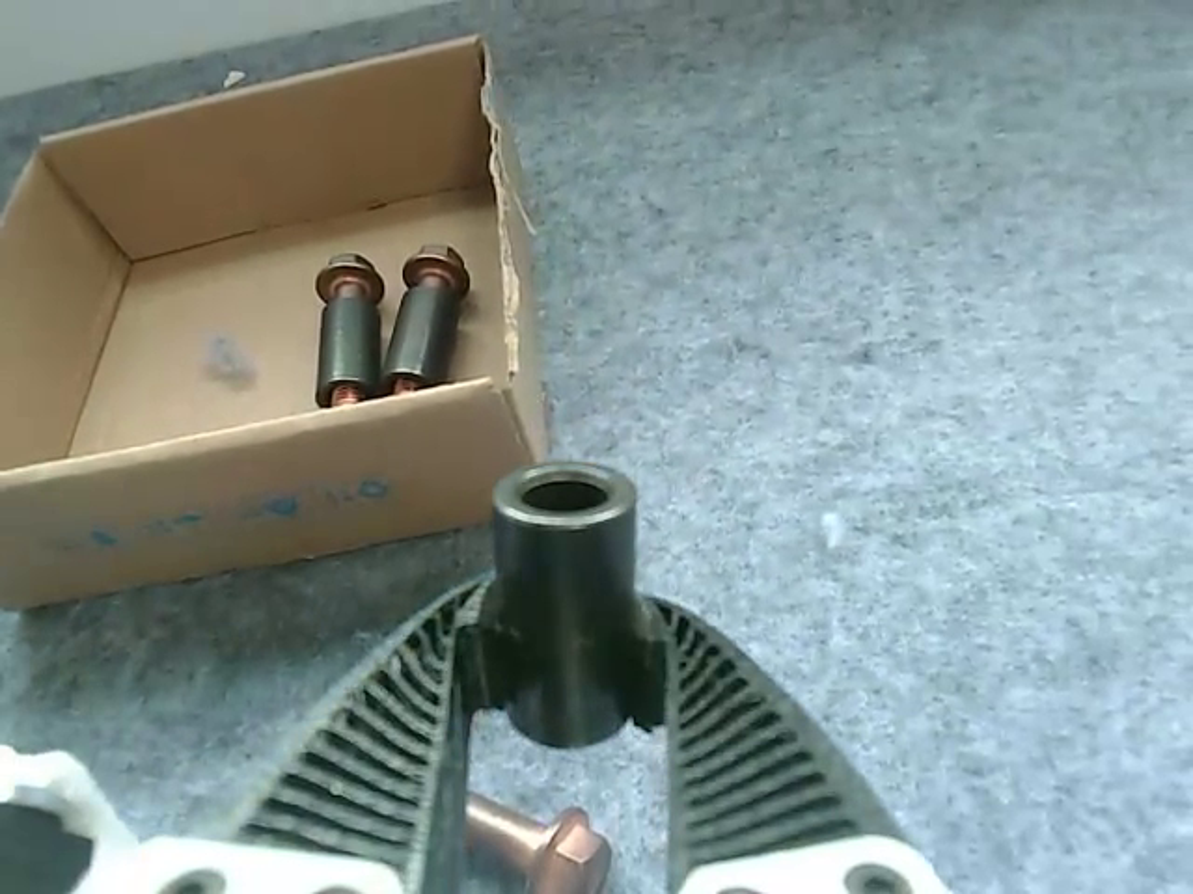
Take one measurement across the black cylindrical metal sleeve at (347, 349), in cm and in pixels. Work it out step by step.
Actual span ≈ 1.7 cm
Opposite edges: (319, 349), (379, 349)
Span in pixels = 379 - 319 = 60 px
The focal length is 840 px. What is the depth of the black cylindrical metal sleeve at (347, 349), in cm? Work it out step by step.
Depth = focal length · actual span / span in pixels = 840 · 1.7 / 60 = 23.8 cm
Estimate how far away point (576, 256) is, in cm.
27.7
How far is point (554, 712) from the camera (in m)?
0.108
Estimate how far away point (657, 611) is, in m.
0.115
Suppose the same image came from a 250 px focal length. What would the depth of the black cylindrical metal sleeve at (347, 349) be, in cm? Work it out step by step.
Depth = focal length · actual span / span in pixels = 250 · 1.7 / 60 = 7.1 cm
